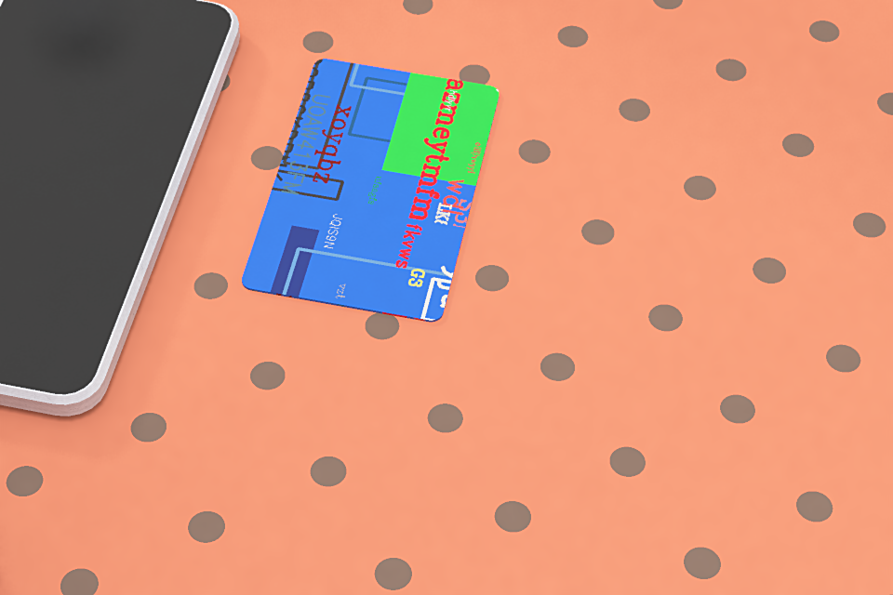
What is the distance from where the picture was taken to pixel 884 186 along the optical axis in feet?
1.898

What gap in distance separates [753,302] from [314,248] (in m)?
0.117

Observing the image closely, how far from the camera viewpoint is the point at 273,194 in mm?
570

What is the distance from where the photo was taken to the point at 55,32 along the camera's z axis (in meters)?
0.596

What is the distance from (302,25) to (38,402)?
0.497ft

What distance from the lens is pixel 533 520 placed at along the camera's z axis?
1.671 feet

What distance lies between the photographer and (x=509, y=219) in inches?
22.36

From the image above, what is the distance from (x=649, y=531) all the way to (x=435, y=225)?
108 mm

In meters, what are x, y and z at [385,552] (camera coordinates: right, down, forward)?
(-0.015, 0.061, 0.503)

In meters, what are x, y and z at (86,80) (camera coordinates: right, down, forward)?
(-0.100, -0.060, 0.584)

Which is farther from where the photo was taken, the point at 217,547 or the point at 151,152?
the point at 151,152

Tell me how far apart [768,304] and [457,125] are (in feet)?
0.335

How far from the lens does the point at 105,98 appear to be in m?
0.581

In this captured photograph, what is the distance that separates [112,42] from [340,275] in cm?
10.2

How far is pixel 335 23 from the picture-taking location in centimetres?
61.2

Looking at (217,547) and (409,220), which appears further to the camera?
(409,220)

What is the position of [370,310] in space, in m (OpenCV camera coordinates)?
(-0.020, 0.004, 0.547)

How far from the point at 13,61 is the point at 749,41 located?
0.211m

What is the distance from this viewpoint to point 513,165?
0.580 meters

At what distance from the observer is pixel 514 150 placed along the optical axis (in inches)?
22.97

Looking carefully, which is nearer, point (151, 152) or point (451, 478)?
point (451, 478)
